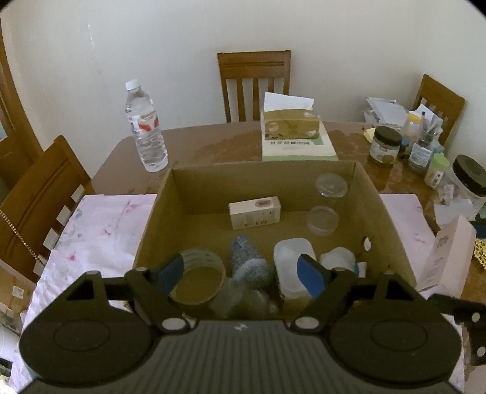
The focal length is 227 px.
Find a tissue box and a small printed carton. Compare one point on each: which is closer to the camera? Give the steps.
Tissue box: at (289, 124), depth ~ 48.5 cm
Small printed carton: at (254, 211), depth ~ 34.2 cm
Comparison: 34.2 < 48.5
Closer to the camera: small printed carton
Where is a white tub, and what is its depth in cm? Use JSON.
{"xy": [291, 258], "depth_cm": 23.5}
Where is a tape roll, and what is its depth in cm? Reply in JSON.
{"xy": [198, 278], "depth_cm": 30.8}
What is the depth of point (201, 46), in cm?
98.4
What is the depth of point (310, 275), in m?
0.113
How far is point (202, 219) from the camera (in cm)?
38.9
